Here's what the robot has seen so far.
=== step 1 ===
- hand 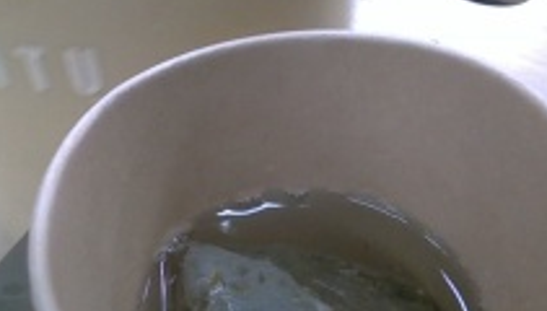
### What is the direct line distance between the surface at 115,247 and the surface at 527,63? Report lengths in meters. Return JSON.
{"estimate_m": 0.270}

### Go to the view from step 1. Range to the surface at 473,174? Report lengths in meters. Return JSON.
{"estimate_m": 0.094}

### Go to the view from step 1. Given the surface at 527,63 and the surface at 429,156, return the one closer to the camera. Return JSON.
{"estimate": "surface at 429,156"}

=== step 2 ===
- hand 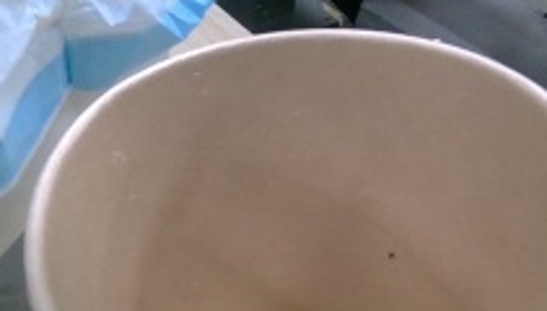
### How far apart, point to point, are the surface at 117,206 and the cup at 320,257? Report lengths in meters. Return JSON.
{"estimate_m": 0.058}

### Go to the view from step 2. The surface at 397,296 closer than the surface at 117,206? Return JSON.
{"estimate": false}

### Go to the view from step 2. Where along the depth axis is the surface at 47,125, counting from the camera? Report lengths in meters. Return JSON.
{"estimate_m": 0.223}

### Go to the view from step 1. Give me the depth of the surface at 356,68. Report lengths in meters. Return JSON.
{"estimate_m": 0.097}

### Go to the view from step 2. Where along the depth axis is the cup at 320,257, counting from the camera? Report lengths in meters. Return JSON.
{"estimate_m": 0.132}

